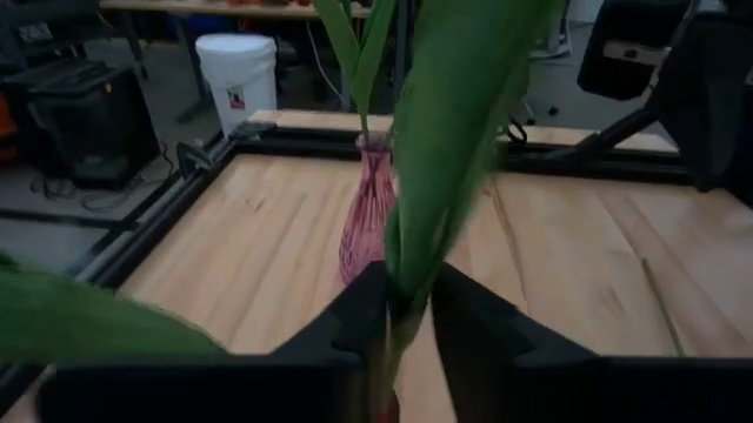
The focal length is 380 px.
Lateral offset direction of the pink-purple vase relative to the TCP: left or right? Reply in plain English.
From what I can see, left.
Determine if the end effector, advanced 9.3 cm along its pointing direction, would still be short of the pink-purple vase.
Yes.
